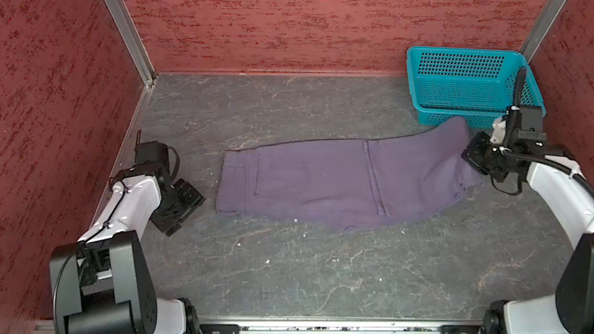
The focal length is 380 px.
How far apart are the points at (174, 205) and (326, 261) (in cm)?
35.8
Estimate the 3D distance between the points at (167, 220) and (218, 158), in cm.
26.4
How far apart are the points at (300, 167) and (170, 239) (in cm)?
35.8
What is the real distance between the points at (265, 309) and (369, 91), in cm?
68.5
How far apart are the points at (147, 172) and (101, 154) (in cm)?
48.0
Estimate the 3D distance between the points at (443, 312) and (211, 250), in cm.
52.7
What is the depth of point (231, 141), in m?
1.07
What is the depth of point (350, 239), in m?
0.90
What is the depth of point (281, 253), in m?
0.88
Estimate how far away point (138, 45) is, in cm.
116.0
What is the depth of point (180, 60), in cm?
123.7
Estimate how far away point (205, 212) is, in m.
0.95
